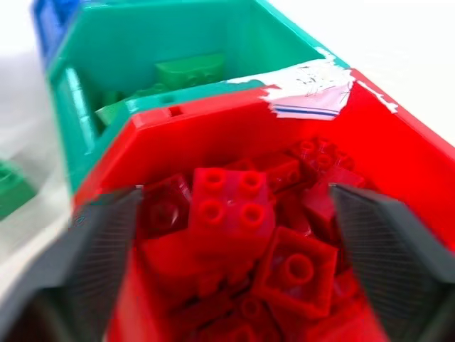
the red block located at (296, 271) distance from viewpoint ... 115 millimeters
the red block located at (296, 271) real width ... 29 millimeters
